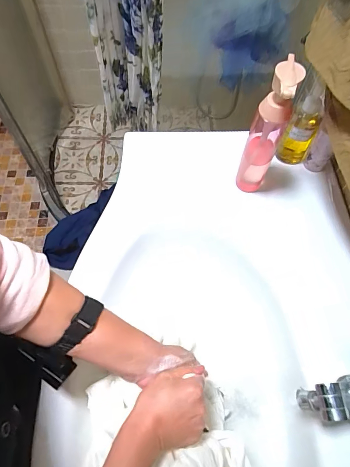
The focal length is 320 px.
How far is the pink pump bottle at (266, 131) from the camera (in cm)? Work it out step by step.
Endpoints: (294, 54), (240, 190)
Real size ≈ 23.0 cm
Size in pixels = sqrt((294 - 240)^2 + (190 - 54)^2) = 146 px
Distance = focal length * real size / size in pixels = 320 * 23.0 / 146 = 50.4 cm
